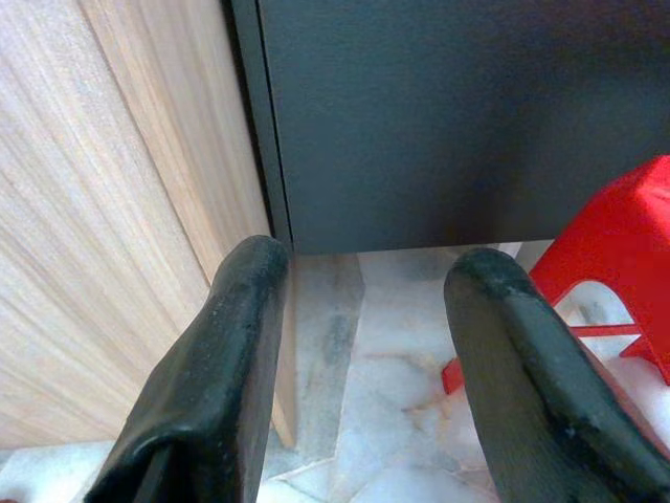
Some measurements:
> Please compute the straight-line distance between the surface at (364, 77) and the surface at (295, 231).
A: 29.5 cm
B: 20.4 cm
B
> Range to the surface at (291, 193)?
A: 92.2 cm
B: 44.7 cm
B
> Where along the depth axis is the surface at (295, 231), counting from the camera?
A: 49.6 cm
B: 70.6 cm
C: 100.5 cm
A
> State how much farther from the camera the surface at (631, 344) is than the surface at (101, 399).
A: 20.4 cm
B: 13.5 cm
A
> distance camera the surface at (603, 194)
A: 32.5 cm
B: 14.8 cm
A
> Tell me how far into the scene the surface at (338, 68) sits, measured from the camera.
A: 54.4 cm
B: 34.1 cm
B
> How far does the surface at (364, 77) lie from the point of view of this shot?
A: 5.9 cm
B: 19.3 cm
C: 34.8 cm
D: 10.7 cm
C
